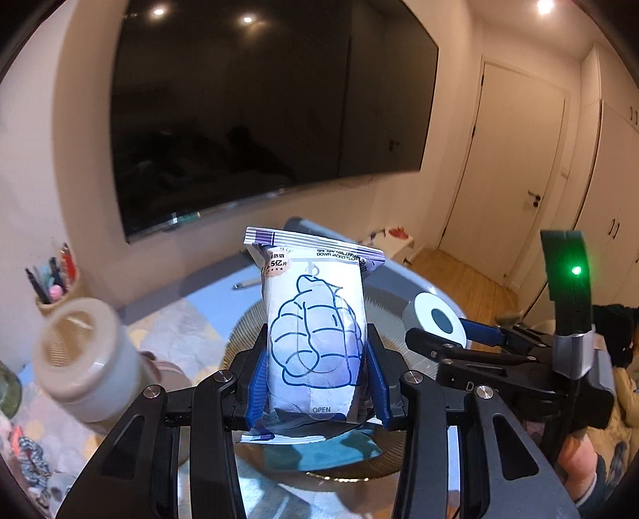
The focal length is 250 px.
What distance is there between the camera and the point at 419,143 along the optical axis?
2.436 ft

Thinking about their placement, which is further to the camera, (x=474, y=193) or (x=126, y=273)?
(x=474, y=193)

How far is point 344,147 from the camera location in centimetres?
45.0

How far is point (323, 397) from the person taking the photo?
0.286 feet

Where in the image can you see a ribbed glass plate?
[250,323]

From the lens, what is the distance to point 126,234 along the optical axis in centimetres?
21.8

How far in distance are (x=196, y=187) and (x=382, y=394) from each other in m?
0.29

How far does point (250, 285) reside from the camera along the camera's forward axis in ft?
1.41

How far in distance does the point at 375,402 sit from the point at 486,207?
2.41m

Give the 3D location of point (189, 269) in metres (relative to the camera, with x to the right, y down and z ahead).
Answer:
(-0.244, 0.006, 0.424)

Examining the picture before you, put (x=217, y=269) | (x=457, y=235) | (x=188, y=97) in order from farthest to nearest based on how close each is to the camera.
(x=457, y=235), (x=217, y=269), (x=188, y=97)

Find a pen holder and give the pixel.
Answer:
(54, 279)

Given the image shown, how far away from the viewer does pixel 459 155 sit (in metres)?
1.64

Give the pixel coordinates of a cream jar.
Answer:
[83,359]

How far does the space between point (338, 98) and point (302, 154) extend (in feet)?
0.44

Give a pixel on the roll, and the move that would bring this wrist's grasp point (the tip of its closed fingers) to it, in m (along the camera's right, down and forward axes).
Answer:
[435,323], offset (0.094, 0.011, 0.046)

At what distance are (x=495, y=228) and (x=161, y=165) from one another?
247.0 centimetres

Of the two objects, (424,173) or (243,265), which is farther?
(424,173)

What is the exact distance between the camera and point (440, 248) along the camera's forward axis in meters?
2.33

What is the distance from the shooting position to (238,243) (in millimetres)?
496

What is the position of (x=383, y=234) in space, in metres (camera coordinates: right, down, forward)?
(0.300, -0.145, 1.066)
